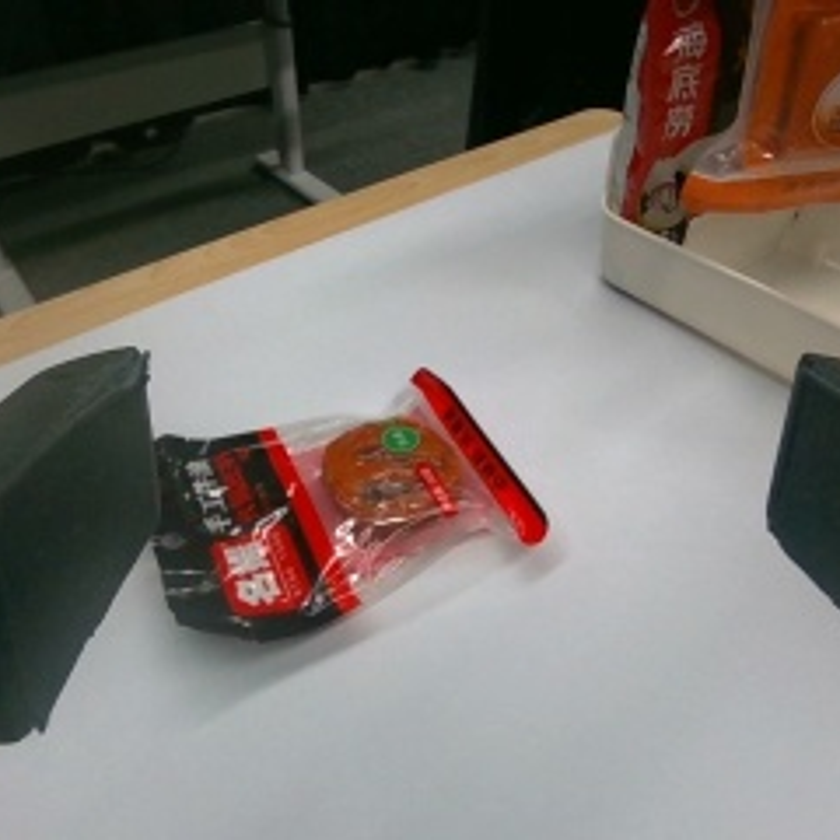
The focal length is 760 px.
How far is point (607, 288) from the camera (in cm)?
47.0
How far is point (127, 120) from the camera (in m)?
1.68
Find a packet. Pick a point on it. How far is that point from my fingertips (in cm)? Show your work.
Where the fingertips would meet: pixel (449, 387), depth ≈ 10.8 cm
Packet: pixel (309, 505), depth ≈ 32.0 cm
Ahead = object depth - fingertip depth = 32.0 - 10.8 = 21.2 cm
Right of the fingertips ≈ -4.9 cm
Down from the fingertips ≈ 4.0 cm
Total distance = √(ahead² + right² + down²) = √(21.2² + (-4.9)² + 4.0²) = 22.1 cm
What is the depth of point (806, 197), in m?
0.38
